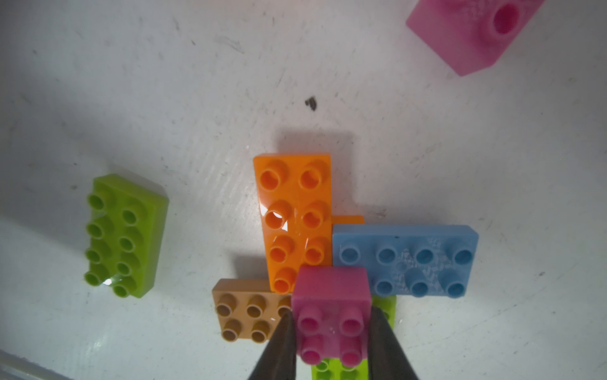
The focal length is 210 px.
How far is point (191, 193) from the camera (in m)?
0.115
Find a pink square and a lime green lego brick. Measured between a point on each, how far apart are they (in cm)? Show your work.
Pink square: at (332, 294), depth ≈ 8.8 cm
Lime green lego brick: at (125, 228), depth ≈ 11.5 cm
Difference in the image plane ≈ 11.1 cm
Depth difference = 11.5 − 8.8 = 2.7 cm
Distance = √(difference in the image plane² + depth difference²) = √(11.1² + 2.7²) = 11.4 cm
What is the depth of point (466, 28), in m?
0.070
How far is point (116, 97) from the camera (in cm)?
10.1
